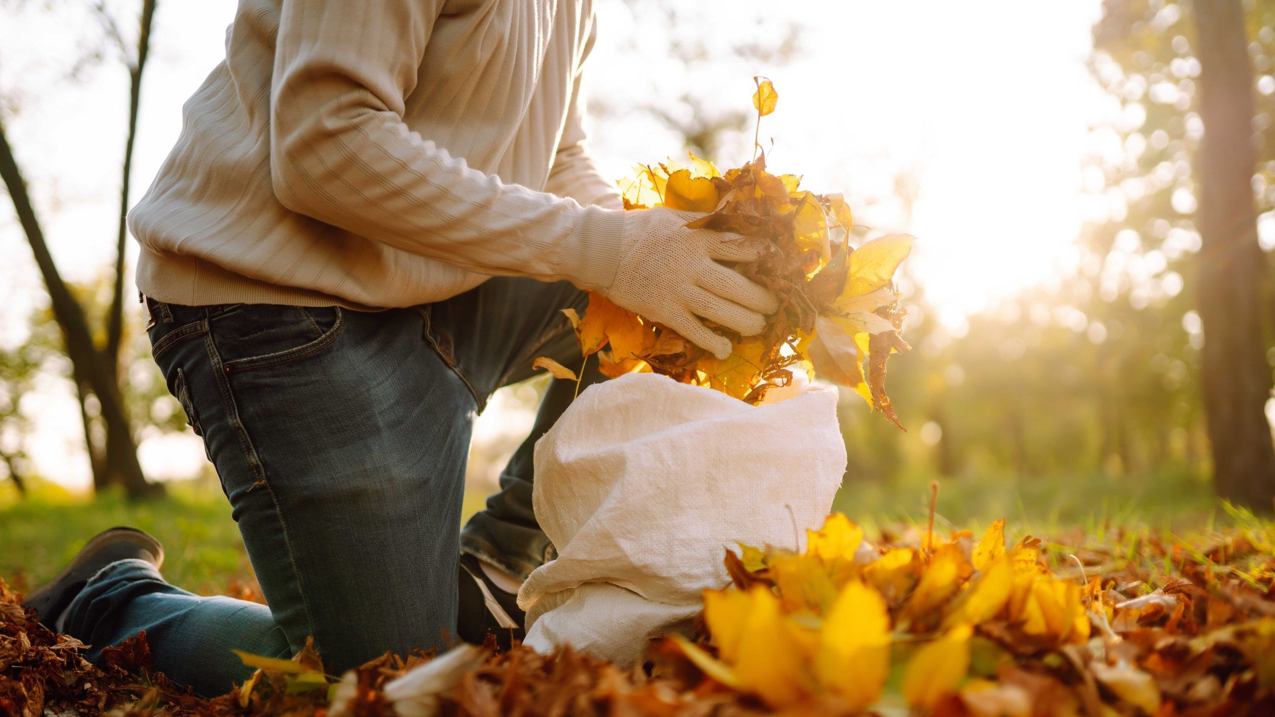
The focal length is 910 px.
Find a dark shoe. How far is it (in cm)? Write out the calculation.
Pixel: (89, 568)
Opposite edges: (23, 606), (146, 534)
Apparent span = √((146 − 23)² + (606 − 534)²) = 143 px
Real span ≈ 19.8 cm
Depth = focal length × real span ÷ apparent span = 910 × 19.8 ÷ 143 = 126.0 cm
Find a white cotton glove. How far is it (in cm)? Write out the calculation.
Pixel: (677, 276)
Opposite edges: (580, 237), (774, 311)
Apparent span = √((774 − 580)² + (311 − 237)²) = 208 px
Real span ≈ 21.3 cm
Depth = focal length × real span ÷ apparent span = 910 × 21.3 ÷ 208 = 93.2 cm
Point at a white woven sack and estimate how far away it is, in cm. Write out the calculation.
Pixel: (666, 504)
Opposite edges: (518, 604), (834, 389)
Apparent span = √((834 − 518)² + (604 − 389)²) = 382 px
Real span ≈ 37.0 cm
Depth = focal length × real span ÷ apparent span = 910 × 37.0 ÷ 382 = 88.1 cm
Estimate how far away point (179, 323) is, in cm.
100.7
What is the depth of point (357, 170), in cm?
89.3
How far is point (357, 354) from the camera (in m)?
1.012
